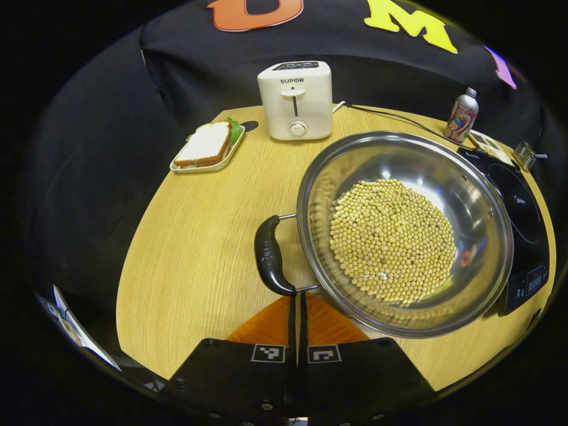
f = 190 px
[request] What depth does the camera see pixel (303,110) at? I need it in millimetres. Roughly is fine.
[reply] about 258 millimeters
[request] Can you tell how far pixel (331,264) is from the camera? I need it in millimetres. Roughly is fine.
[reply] about 181 millimeters
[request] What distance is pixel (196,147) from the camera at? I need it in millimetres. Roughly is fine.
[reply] about 309 millimeters
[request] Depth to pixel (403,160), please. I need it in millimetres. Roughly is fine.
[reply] about 215 millimeters
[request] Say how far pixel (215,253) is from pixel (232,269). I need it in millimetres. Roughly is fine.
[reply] about 33 millimeters
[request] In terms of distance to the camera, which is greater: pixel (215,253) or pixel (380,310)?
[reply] pixel (215,253)
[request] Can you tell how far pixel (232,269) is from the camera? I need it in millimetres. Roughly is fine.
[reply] about 204 millimeters
